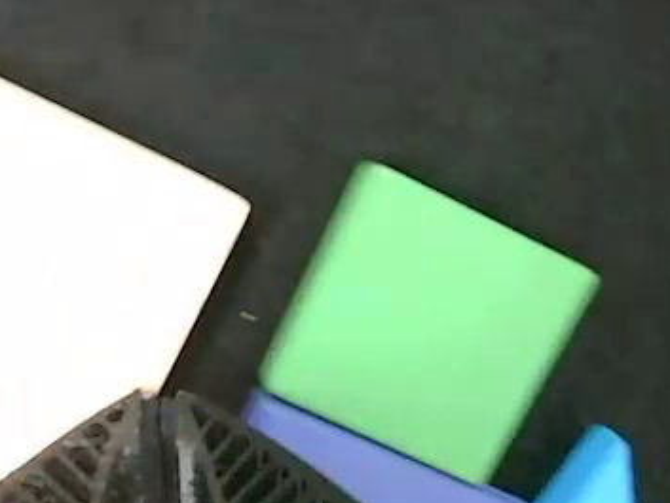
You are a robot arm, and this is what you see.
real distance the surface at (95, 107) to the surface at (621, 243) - 8cm
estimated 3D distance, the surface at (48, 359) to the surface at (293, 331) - 4cm
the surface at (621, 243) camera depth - 14cm
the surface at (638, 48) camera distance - 13cm
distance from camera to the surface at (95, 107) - 12cm
